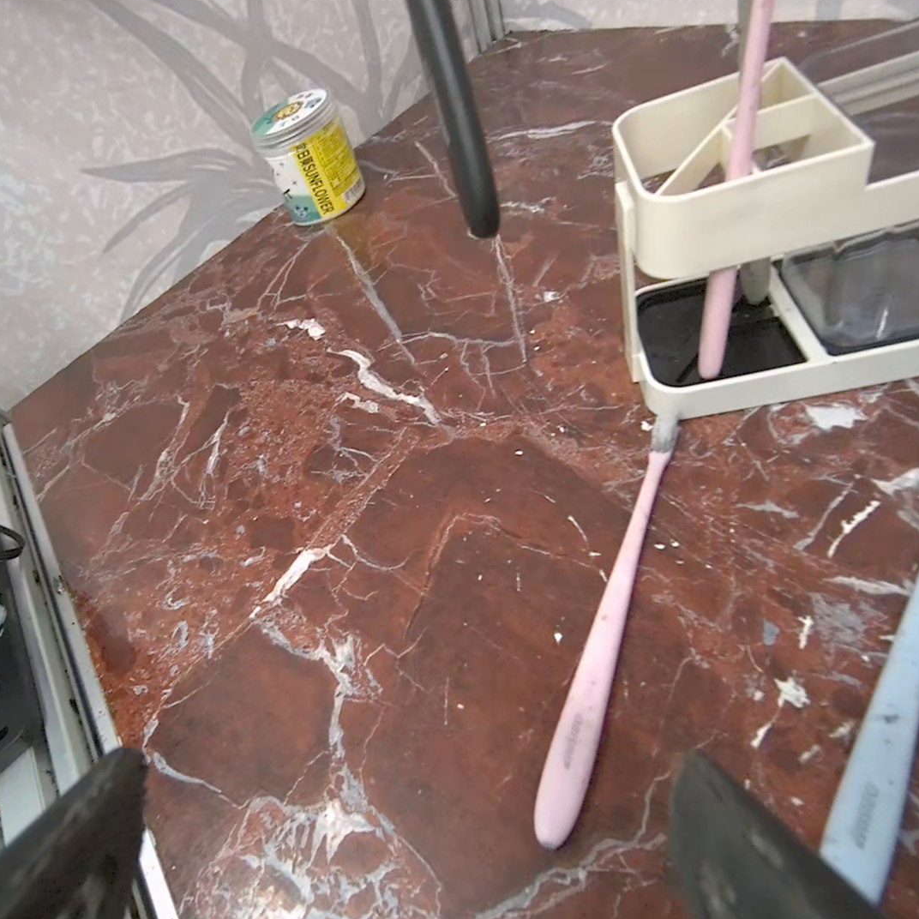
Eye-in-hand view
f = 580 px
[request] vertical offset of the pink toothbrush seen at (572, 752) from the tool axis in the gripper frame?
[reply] 0.099 m down
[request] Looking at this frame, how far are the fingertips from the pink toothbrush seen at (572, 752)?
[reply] approx. 0.140 m
